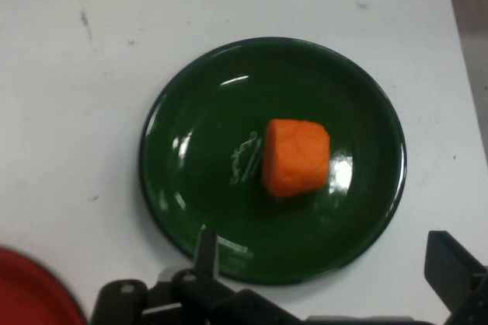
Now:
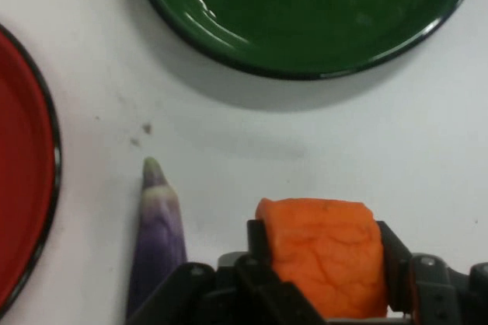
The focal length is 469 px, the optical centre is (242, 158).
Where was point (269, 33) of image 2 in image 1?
[261, 244]
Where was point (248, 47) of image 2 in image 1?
[247, 258]
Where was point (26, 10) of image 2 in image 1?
[68, 245]
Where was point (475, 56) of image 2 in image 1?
[419, 245]
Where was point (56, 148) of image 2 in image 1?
out of view
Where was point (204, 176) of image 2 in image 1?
out of view
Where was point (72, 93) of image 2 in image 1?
hidden
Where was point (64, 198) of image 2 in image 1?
out of view
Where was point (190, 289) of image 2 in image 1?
on the gripper
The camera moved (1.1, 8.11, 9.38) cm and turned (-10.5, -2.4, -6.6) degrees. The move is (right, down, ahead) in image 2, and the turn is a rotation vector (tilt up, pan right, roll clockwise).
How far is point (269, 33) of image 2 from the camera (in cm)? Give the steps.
Same point in image 1: (261, 244)
Lens distortion: small
Corrected for the turn = (261, 244) rotated by (10.5, 2.4, 6.6) degrees = (275, 160)
Parallax in y = 160 - 33 = 127 px
Pixels from centre = 160 - 158 = 2 px
Depth = (focal length · move down - pixels from centre · move ahead) / parallax = (469 · 8.11 - 2 · 9.38) / 127 = (3803.59 - 18.76) / 127 = 3784.83 / 127 = 29.8 cm
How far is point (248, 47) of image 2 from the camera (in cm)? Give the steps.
Same point in image 1: (247, 258)
Lens distortion: small
Corrected for the turn = (247, 258) rotated by (10.5, 2.4, 6.6) degrees = (260, 172)
Parallax in y = 172 - 47 = 125 px
Pixels from centre = 172 - 158 = 14 px
Depth = (focal length · move down - pixels from centre · move ahead) / parallax = (469 · 8.11 - 14 · 9.38) / 125 = (3803.59 - 131.32) / 125 = 3672.27 / 125 = 29.4 cm
